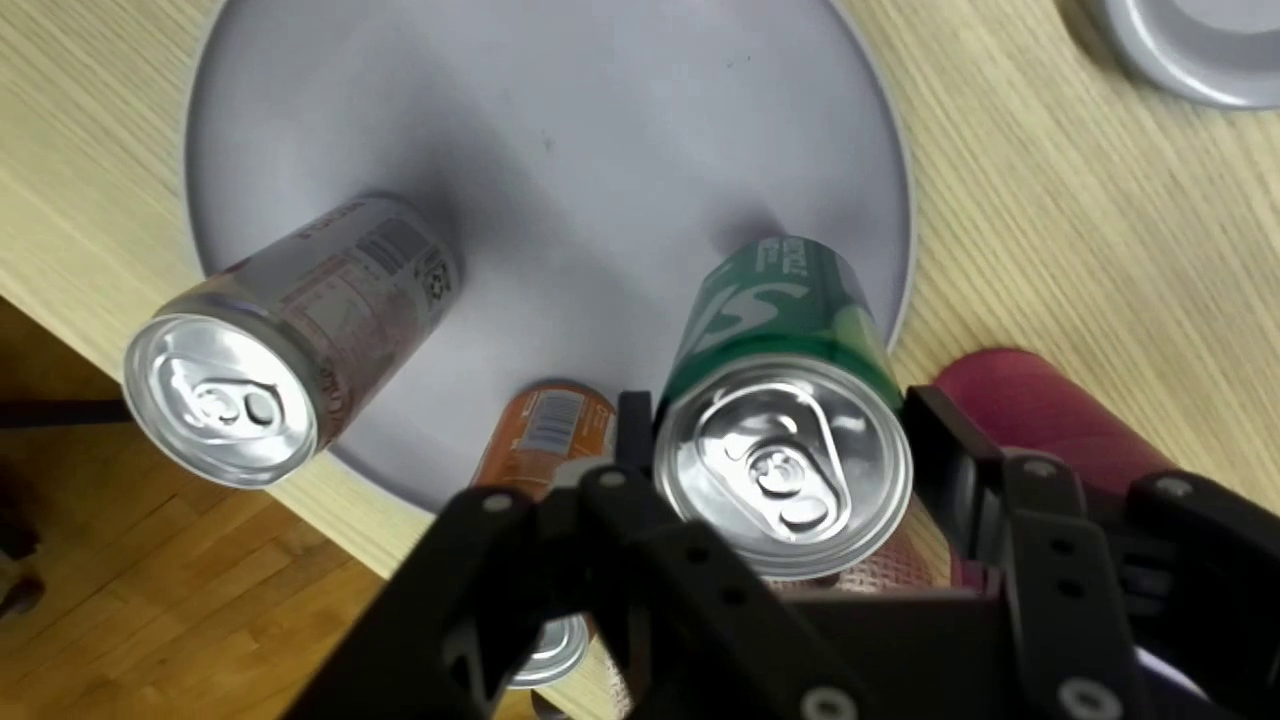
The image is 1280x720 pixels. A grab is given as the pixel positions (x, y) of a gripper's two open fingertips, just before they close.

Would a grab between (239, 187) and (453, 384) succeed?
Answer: No

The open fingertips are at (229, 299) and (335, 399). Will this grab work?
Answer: No

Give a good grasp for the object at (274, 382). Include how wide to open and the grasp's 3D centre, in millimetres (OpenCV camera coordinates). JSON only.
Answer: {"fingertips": [[175, 252], [380, 439]], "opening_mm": 78, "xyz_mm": [-108, 0, 217]}

